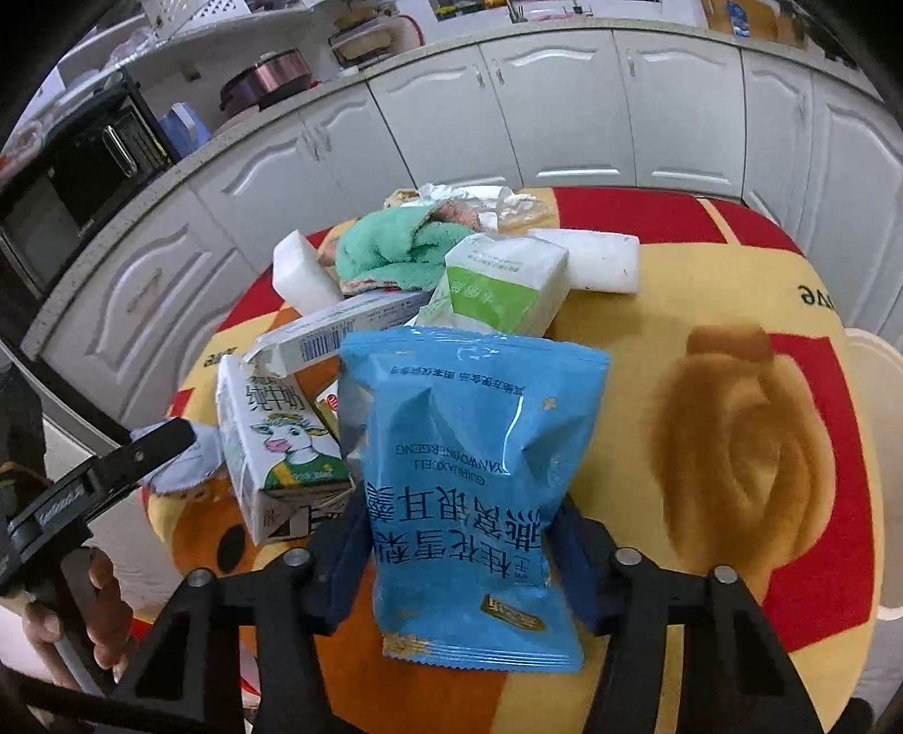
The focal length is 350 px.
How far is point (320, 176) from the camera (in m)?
0.82
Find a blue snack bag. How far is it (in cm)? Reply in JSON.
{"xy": [474, 452], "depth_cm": 8.3}
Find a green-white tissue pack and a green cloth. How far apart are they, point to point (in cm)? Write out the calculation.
Green-white tissue pack: at (503, 283), depth ≈ 13.3 cm
Green cloth: at (395, 249), depth ≈ 18.7 cm
Difference across the image ≈ 6.7 cm
Depth difference = 18.7 - 13.3 = 5.4 cm
Total distance = sqrt(difference across the image^2 + depth difference^2) = sqrt(6.7^2 + 5.4^2) = 8.6 cm
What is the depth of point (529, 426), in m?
0.08
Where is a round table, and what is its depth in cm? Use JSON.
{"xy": [751, 452], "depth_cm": 10.8}
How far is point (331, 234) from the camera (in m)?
0.36
